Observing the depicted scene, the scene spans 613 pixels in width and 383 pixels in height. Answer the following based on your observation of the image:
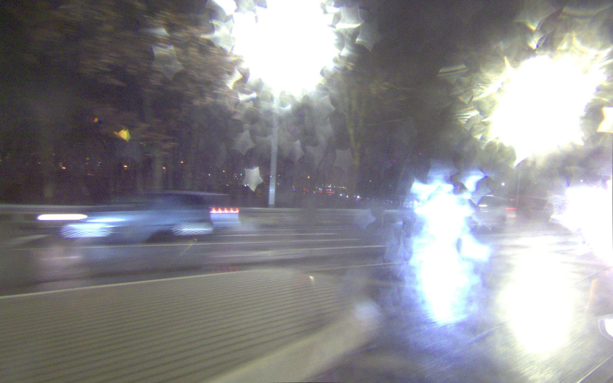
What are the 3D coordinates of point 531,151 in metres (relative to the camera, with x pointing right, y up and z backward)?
(15.44, 2.82, -21.78)

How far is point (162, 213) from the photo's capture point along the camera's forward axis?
910cm

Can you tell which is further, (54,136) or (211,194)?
(54,136)

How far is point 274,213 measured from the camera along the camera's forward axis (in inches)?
548

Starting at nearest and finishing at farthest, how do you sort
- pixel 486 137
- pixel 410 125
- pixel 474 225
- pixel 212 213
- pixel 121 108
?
pixel 212 213 < pixel 474 225 < pixel 121 108 < pixel 410 125 < pixel 486 137

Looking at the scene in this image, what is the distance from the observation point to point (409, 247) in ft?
27.7

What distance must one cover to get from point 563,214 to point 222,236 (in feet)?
89.1

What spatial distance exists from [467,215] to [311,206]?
39.0 ft

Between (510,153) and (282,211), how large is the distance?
19.3 m

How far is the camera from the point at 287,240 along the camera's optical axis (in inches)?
355

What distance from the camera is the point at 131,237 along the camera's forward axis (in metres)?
8.84

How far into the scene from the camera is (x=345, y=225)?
47.0 feet

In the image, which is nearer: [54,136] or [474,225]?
[474,225]

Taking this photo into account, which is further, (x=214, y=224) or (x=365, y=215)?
(x=365, y=215)

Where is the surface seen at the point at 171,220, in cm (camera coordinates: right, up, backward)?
(-404, -75, -925)

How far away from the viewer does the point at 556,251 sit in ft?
28.4

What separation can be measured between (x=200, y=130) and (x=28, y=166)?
1300 centimetres

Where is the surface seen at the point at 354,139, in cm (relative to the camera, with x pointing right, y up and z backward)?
(276, 316, -1909)

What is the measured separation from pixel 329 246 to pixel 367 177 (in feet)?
51.0

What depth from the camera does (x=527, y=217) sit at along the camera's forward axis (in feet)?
69.5

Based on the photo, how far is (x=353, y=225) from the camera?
14512 millimetres

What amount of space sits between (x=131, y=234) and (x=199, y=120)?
12.4 meters

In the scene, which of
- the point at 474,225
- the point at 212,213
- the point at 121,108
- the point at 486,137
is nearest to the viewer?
the point at 212,213
